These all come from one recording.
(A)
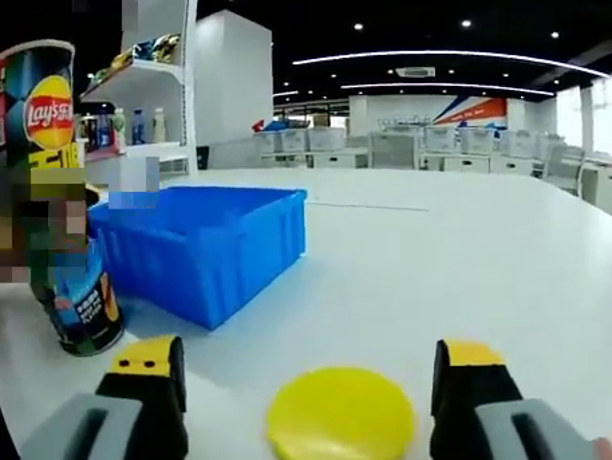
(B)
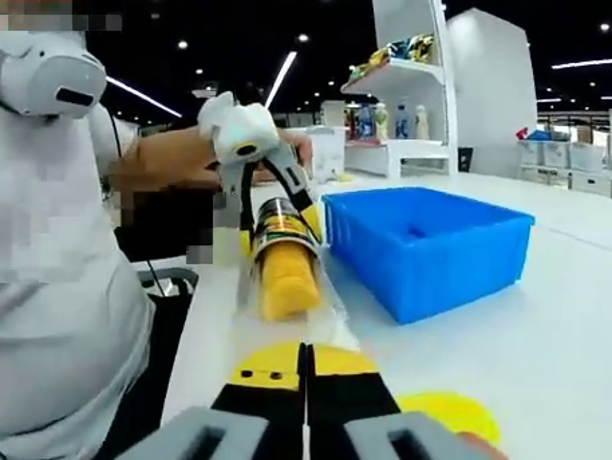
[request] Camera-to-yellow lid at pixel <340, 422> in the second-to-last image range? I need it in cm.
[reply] About 11 centimetres.
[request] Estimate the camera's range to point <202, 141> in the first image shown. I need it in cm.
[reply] About 269 centimetres.
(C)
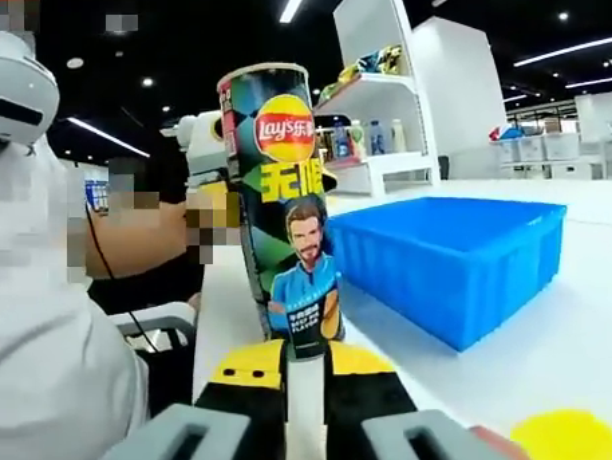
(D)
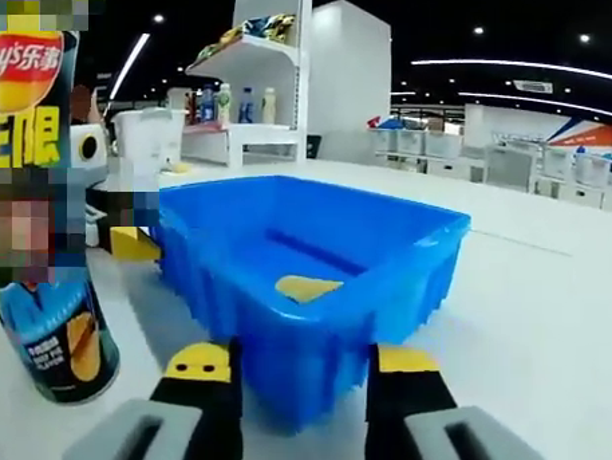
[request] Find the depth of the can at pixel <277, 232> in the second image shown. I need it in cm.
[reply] About 26 centimetres.
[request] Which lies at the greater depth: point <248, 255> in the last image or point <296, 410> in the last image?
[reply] Point <248, 255> in the last image.
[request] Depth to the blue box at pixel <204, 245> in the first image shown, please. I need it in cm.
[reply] About 17 centimetres.
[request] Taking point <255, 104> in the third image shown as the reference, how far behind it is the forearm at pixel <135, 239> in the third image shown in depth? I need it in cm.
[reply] About 17 centimetres.
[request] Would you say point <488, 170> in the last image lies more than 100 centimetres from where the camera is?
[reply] Yep.
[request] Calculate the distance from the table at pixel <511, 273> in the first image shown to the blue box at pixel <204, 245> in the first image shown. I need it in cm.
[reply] About 28 centimetres.
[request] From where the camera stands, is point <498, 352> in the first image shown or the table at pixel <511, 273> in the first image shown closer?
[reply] Point <498, 352> in the first image shown.
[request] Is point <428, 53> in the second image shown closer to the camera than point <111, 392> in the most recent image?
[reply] Nope.
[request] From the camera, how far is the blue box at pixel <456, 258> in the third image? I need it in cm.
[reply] About 15 centimetres.
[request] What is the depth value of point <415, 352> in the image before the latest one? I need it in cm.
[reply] About 18 centimetres.
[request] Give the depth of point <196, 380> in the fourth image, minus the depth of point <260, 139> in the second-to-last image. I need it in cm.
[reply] -9 centimetres.
